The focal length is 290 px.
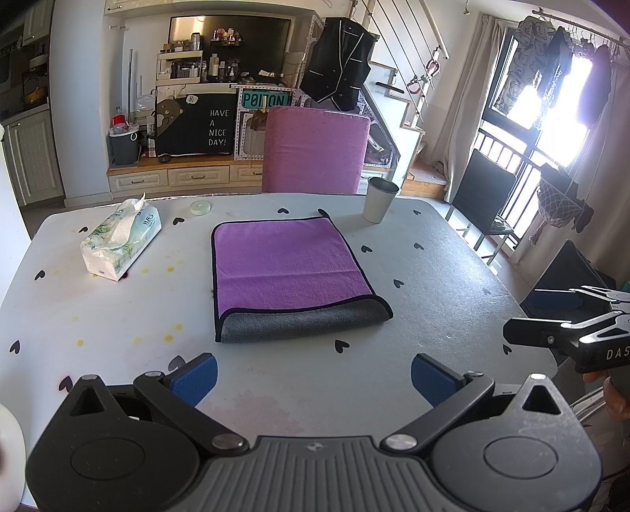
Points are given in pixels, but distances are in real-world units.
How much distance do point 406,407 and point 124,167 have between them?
7.683ft

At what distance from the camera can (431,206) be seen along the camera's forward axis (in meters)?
0.908

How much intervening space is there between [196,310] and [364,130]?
6.445ft

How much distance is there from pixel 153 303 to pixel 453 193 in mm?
3064

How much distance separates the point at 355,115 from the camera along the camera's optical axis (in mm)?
1826

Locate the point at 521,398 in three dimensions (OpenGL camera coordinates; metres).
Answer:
(0.064, -0.034, -0.069)

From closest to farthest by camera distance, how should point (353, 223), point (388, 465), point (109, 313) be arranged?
point (388, 465)
point (109, 313)
point (353, 223)

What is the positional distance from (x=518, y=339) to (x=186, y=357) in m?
0.403

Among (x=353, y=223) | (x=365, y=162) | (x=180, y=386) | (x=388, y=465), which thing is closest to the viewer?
(x=388, y=465)

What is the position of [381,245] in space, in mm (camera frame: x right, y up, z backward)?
(161, 100, -683)

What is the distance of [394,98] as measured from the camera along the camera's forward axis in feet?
6.362

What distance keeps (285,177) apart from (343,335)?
1.709 m

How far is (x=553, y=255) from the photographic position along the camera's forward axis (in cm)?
185.2

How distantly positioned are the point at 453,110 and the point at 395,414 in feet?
10.628

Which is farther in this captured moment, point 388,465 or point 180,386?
point 180,386

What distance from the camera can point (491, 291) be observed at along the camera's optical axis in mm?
647

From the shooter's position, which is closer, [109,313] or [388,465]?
[388,465]

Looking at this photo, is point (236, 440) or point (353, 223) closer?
point (236, 440)

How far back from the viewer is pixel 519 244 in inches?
85.81

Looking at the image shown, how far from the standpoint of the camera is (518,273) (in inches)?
87.00

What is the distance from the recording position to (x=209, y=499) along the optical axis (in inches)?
1.66

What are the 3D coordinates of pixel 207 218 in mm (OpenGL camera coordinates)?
(-245, 157, -633)

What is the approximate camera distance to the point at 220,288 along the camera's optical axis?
1.617 feet
